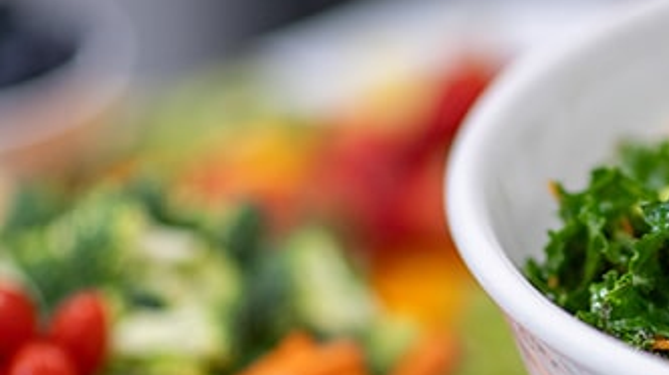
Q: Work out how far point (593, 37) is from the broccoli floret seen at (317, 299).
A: The 3D distance between point (593, 37) and the broccoli floret seen at (317, 299) comes to 16.5cm.
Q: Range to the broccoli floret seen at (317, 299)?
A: The distance from the camera to the broccoli floret seen at (317, 299) comes out to 83.5cm.
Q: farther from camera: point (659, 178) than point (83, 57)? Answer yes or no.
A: no
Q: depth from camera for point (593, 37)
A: The z-distance from the camera to point (593, 37) is 72.0cm.
